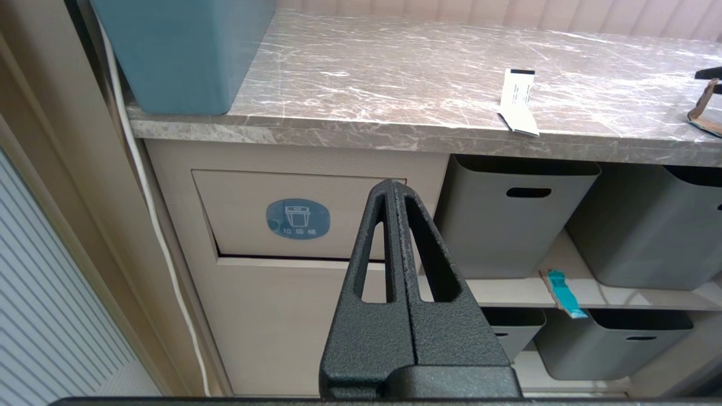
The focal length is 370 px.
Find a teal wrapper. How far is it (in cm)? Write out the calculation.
Location: (561, 285)
Endpoints: (549, 270), (576, 319)
Size in the image = sqrt((576 - 549)^2 + (319 - 270)^2) = 56 px
Actual size ≈ 11.7 cm
Depth = focal length * actual size / size in the image = 370 * 11.7 / 56 = 77.3 cm
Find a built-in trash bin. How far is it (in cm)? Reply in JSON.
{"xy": [298, 218], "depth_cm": 59.6}
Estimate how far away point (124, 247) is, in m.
0.552
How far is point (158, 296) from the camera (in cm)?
64.6
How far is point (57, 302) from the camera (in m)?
0.469
